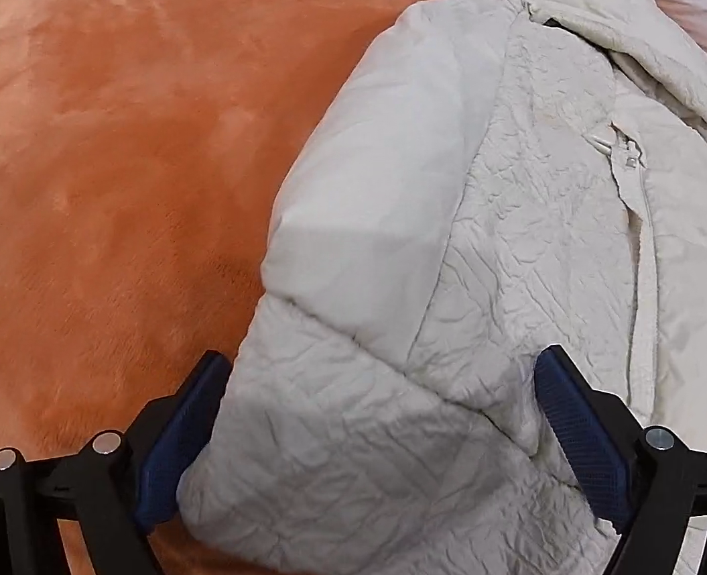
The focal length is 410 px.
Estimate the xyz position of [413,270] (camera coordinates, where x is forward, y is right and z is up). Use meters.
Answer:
(0.106, 0.015, 0.004)

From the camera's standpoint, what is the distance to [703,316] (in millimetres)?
141

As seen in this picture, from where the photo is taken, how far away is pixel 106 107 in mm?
138

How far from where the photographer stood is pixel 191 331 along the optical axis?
0.125 metres

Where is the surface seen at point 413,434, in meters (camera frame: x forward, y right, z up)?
(0.095, 0.014, -0.035)

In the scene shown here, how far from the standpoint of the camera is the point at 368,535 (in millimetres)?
88

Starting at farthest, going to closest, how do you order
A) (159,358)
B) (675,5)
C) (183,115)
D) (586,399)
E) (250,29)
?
(675,5) → (250,29) → (183,115) → (159,358) → (586,399)

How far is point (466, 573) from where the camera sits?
0.288ft

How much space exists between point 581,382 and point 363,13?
0.752 feet

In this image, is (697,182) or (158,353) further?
(697,182)

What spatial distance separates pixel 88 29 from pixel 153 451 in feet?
0.642

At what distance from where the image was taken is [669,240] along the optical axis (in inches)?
6.22

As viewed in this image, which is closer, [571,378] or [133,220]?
[571,378]

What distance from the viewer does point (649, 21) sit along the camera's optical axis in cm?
24.0

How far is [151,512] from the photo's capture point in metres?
0.065

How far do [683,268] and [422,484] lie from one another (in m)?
0.161

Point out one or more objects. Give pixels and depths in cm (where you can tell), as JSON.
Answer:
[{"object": "cream quilted puffer jacket", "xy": [552, 223]}, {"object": "orange plush blanket", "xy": [83, 115], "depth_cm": 13.3}]

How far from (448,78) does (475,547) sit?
0.500 ft
